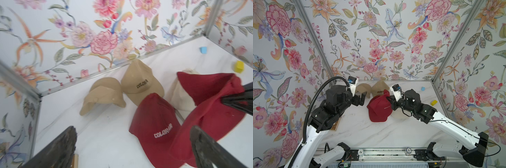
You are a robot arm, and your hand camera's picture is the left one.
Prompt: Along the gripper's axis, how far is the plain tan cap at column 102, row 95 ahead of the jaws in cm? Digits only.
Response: 31.4

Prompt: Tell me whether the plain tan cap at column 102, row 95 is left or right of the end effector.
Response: left

